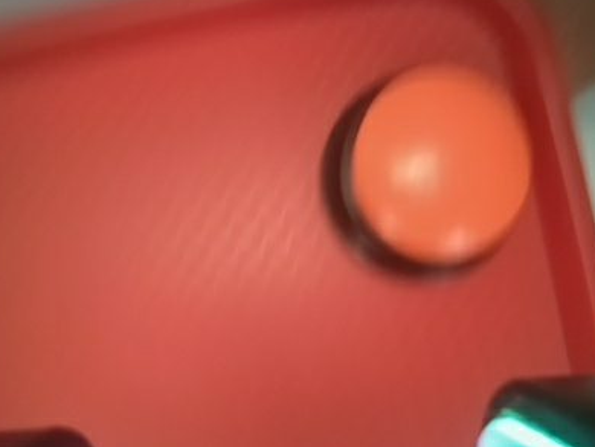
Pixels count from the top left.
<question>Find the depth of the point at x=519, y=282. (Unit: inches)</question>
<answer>9.1</answer>
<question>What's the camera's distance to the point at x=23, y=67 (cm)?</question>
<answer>22.6</answer>
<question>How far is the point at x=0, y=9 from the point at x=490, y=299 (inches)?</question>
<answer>10.0</answer>
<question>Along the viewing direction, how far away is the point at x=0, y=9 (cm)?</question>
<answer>22.1</answer>
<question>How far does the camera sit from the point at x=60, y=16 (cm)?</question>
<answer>22.3</answer>
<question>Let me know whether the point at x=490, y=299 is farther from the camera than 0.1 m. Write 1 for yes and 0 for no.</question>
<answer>1</answer>
